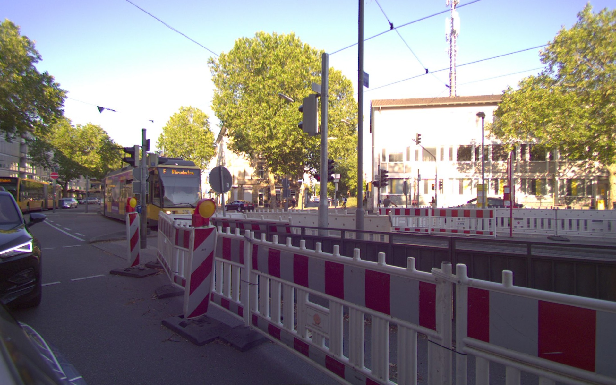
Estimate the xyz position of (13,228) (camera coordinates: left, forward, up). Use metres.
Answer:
(3.80, 4.20, -0.47)

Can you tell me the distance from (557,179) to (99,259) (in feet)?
138

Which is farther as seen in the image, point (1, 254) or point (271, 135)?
point (271, 135)

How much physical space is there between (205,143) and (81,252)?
51.0m

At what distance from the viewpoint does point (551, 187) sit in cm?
3502

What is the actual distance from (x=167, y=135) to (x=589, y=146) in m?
60.7

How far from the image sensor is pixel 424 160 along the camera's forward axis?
39602 millimetres

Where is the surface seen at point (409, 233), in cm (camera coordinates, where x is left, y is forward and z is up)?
(-128, 383, -49)

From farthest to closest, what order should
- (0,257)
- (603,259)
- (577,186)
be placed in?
(577,186) → (603,259) → (0,257)

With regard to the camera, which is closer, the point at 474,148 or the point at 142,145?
the point at 142,145

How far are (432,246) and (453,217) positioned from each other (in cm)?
193

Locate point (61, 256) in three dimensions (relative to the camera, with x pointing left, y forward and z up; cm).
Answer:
(613, 811, -161)

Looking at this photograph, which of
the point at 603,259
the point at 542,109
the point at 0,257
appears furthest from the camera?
the point at 542,109

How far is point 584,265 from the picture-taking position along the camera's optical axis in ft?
23.5

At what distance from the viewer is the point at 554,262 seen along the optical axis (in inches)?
298

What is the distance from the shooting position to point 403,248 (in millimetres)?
9785

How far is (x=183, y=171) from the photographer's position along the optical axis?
50.6 feet

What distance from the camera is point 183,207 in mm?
14975

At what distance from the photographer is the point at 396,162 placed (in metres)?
40.6

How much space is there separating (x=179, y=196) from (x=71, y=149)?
214ft

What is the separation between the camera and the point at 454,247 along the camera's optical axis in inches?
422

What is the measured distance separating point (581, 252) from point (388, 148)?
2989cm

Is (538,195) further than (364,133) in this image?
Yes
